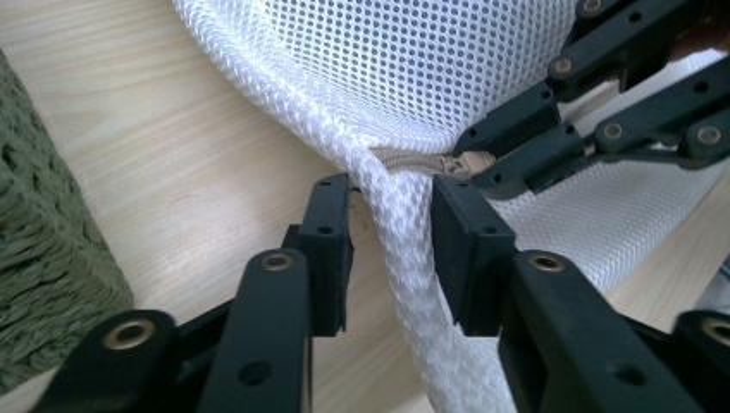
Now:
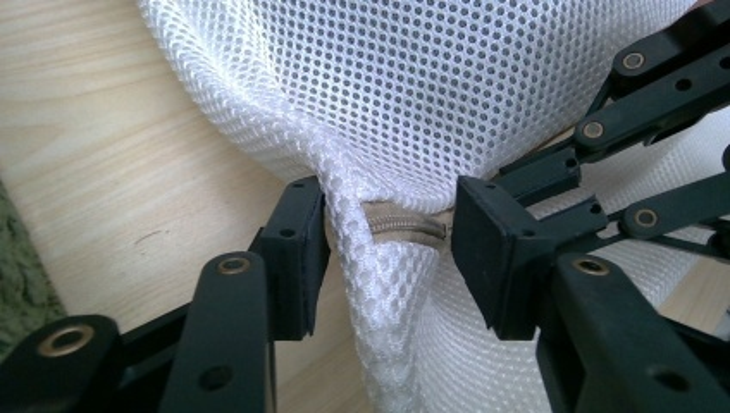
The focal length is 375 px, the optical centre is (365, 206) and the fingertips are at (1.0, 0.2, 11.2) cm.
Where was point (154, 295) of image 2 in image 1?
[186, 246]
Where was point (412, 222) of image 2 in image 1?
[413, 157]
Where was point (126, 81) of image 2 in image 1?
[158, 76]
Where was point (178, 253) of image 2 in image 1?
[206, 213]
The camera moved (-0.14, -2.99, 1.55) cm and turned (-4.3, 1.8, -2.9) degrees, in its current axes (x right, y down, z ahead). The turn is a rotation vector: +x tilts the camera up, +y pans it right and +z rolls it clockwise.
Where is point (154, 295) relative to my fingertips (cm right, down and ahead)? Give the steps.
Same point in image 1: (186, 246)
Lens distortion: small
With the camera's turn undone = (186, 246) rotated by (4.3, -1.8, 2.9) degrees = (171, 209)
Disparity in y = 209 − 295 = -86 px
Pixels from centre = 209 − 206 = 3 px
Depth = (focal length × move down − pixels from centre × move ahead) / disparity = (375 × (-2.99) − 3 × 1.55) / (-86) = (-1121.25 − 4.65) / (-86) = -1125.9 / (-86) = 13.1 cm
Right of the camera = (x − centre x) × depth / focal length = (154 − 365) × 13.1 / 375 = -7.4 cm
Down from the camera = (y − centre y) × depth / focal length = (295 − 206) × 13.1 / 375 = 3.1 cm
From the fingertips = (right, down, depth) − fingertips = (-7.4, 3.1, 13.1) − (1.0, 0.2, 11.2) = (-8.4, 2.9, 1.9) cm
Between the fingers? no
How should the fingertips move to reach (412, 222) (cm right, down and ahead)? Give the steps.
Same point in image 1: (413, 157)
Lens distortion: small
With the camera's turn undone = (413, 157) rotated by (4.3, -1.8, 2.9) degrees = (405, 131)
Disparity in y = 131 − 222 = -91 px
Pixels from centre = 131 − 206 = -75 px
Depth = (focal length × move down − pixels from centre × move ahead) / disparity = (375 × (-2.99) − (-75) × 1.55) / (-91) = (-1121.25 − (-116.25)) / (-91) = -1005 / (-91) = 11.0 cm
Right of the camera = (x − centre x) × depth / focal length = (412 − 365) × 11.0 / 375 = 1.4 cm
Down from the camera = (y − centre y) × depth / focal length = (222 − 206) × 11.0 / 375 = 0.5 cm
From the fingertips = (right, down, depth) − fingertips = (1.4, 0.5, 11.0) − (1.0, 0.2, 11.2) = (0.4, 0.3, -0.2) cm
Between the fingers? yes
